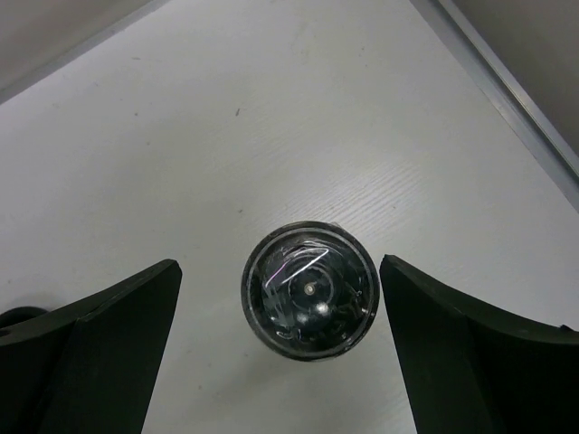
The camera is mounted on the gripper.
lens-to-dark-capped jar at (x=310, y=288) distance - 155 millimetres
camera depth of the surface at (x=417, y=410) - 108 millimetres
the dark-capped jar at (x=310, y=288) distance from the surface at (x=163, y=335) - 62 millimetres
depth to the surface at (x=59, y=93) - 339 millimetres
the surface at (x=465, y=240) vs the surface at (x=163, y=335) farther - the surface at (x=465, y=240)
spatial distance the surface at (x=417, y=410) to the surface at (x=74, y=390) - 94 millimetres
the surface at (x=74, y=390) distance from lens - 77 millimetres
